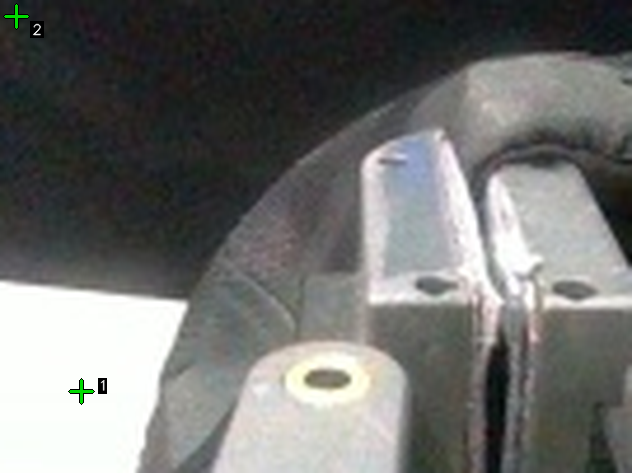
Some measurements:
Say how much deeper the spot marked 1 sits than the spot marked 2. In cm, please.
29 centimeters farther.
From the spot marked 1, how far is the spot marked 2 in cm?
Just about 57 centimeters.
